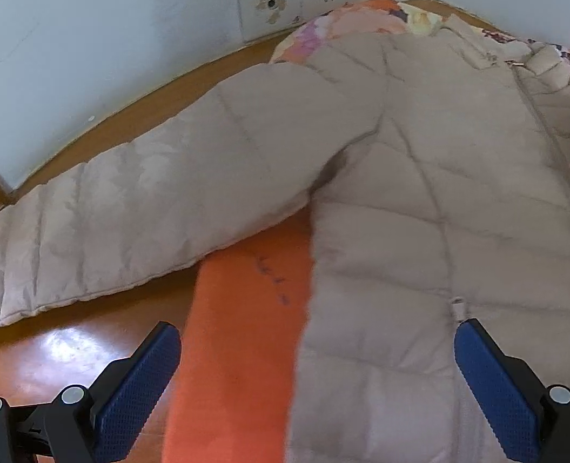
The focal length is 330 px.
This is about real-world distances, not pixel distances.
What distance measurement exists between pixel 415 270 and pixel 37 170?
38.1 centimetres

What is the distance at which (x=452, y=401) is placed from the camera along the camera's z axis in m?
0.13

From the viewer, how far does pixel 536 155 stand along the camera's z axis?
0.714 ft

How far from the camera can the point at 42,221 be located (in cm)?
22.8

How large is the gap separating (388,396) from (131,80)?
0.38m

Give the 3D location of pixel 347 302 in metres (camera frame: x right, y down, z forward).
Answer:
(0.031, 0.036, 0.163)

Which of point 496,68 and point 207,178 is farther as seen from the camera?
point 496,68

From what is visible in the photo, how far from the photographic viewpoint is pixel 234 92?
0.26m

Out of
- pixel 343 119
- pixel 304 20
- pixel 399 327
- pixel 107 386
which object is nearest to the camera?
pixel 107 386

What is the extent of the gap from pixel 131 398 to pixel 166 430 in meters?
0.10

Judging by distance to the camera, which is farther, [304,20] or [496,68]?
[304,20]

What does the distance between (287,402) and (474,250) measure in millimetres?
136

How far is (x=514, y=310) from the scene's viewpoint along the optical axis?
5.93 inches

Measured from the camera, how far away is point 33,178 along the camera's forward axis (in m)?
0.29

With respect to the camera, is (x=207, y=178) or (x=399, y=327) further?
(x=207, y=178)

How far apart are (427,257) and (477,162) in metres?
0.10

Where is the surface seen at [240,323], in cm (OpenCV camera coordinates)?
(-2.5, 5.1, 18.0)

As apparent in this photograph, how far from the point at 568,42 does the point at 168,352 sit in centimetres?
62.7

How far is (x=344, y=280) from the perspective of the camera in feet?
0.56

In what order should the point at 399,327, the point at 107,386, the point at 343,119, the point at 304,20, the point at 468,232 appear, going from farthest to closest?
the point at 304,20 > the point at 343,119 > the point at 468,232 > the point at 399,327 > the point at 107,386

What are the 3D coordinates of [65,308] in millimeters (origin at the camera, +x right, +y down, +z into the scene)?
(-163, 55, 203)

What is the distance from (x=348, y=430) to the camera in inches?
4.98

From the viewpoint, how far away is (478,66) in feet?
0.92
